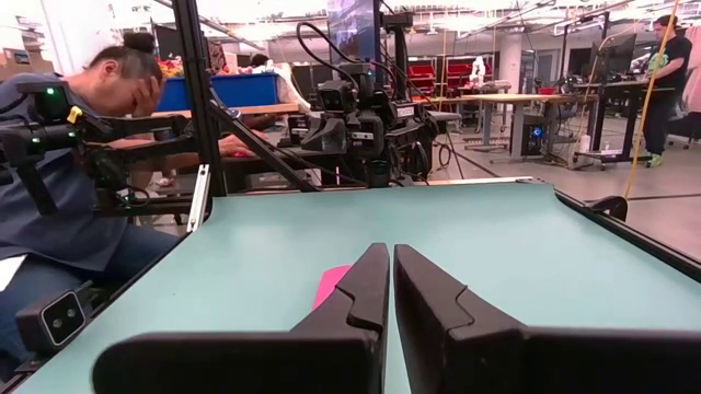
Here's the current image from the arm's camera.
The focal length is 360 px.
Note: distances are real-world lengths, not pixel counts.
The distance of point (597, 281) from point (156, 279) is about 58.7 centimeters.
The distance of point (55, 363) from point (328, 261) is about 31.7 centimeters.
The distance of point (87, 332) from point (196, 15) is about 56.4 centimeters.
The camera is separated from point (55, 363) by 33.8 centimeters.
